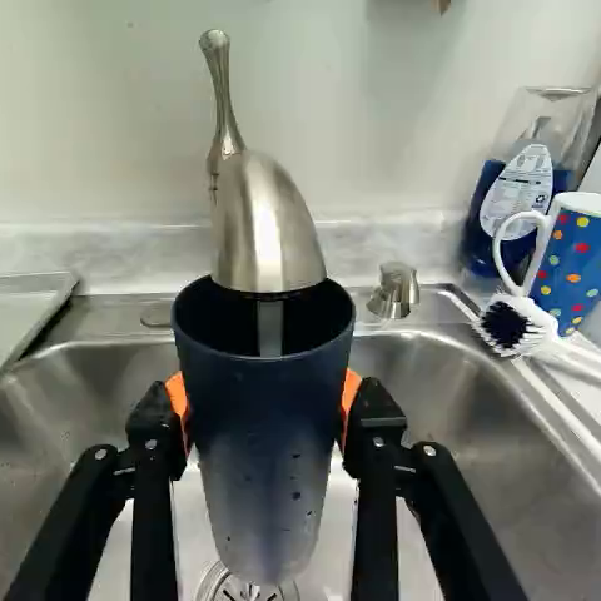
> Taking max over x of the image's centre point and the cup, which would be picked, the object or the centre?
The object.
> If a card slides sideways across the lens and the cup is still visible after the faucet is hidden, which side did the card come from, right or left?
Left.
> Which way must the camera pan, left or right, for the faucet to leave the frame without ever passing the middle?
Left.
